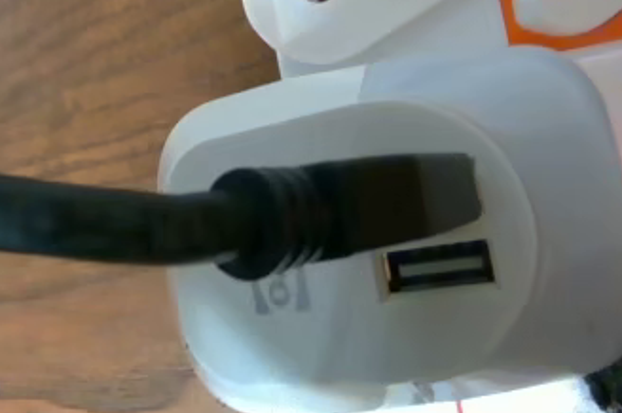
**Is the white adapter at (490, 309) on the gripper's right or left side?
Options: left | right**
right

